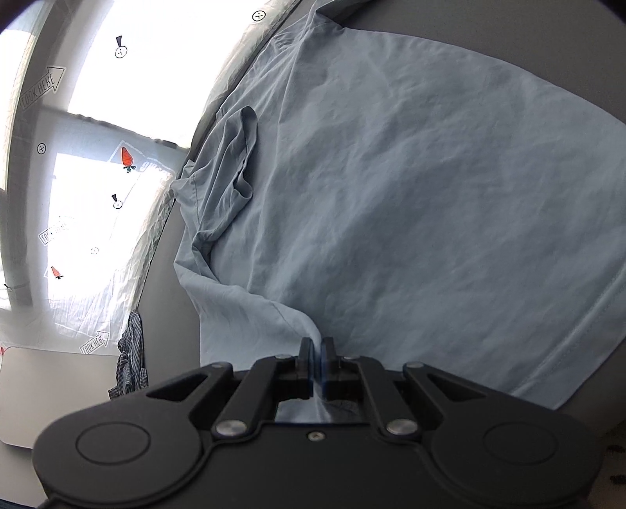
How do point (x=275, y=299) and point (x=252, y=212) compare, which is closer to the camera? point (x=275, y=299)
What depth does the camera see point (x=309, y=298) at? approx. 204mm
Camera distance of point (x=445, y=281)? approx. 135mm
In terms of depth, which comes first from the camera: point (x=338, y=140) or point (x=253, y=123)? point (x=338, y=140)
